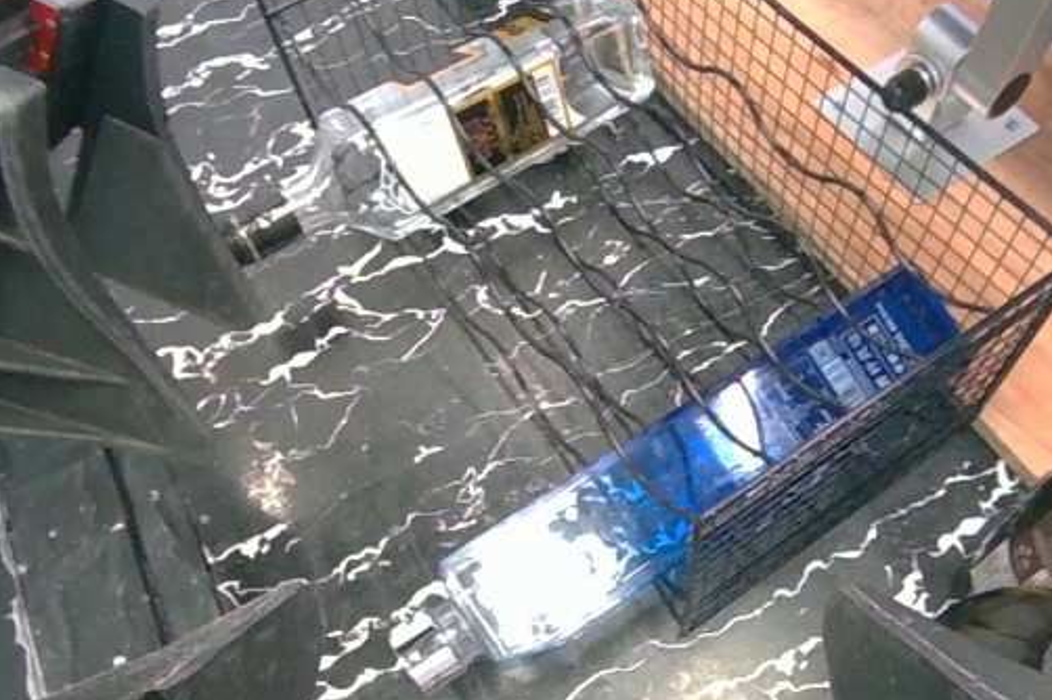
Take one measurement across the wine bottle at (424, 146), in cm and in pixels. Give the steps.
Physical size ~ 23.5 cm
Opposite edges: (289, 211), (645, 42)
Size in pixels = sqrt((645 - 289)**2 + (211 - 42)**2) = 394 px
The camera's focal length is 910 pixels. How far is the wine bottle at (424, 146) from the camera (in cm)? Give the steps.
Depth = focal length * physical size / size in pixels = 910 * 23.5 / 394 = 54.3 cm
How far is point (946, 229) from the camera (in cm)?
53.6
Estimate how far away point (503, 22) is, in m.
0.623
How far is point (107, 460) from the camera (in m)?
0.525
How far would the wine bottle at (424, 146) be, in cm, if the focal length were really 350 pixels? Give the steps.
Depth = focal length * physical size / size in pixels = 350 * 23.5 / 394 = 20.9 cm
